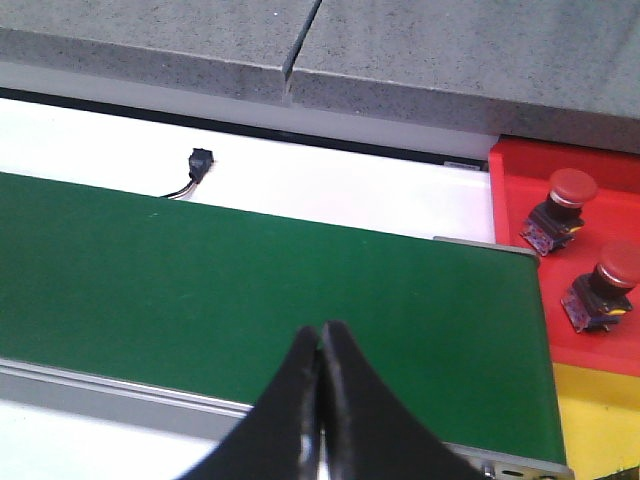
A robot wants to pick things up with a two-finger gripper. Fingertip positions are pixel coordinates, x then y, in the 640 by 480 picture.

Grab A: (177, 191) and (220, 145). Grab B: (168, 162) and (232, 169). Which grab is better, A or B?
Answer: B

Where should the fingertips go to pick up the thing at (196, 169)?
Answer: [[176, 166], [224, 165]]

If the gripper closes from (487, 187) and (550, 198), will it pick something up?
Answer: No

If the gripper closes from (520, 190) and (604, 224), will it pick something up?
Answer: Yes

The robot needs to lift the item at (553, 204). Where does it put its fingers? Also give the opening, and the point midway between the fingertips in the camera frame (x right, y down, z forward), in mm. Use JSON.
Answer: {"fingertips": [[528, 204], [594, 214]], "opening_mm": 54, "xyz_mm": [210, -16, 427]}

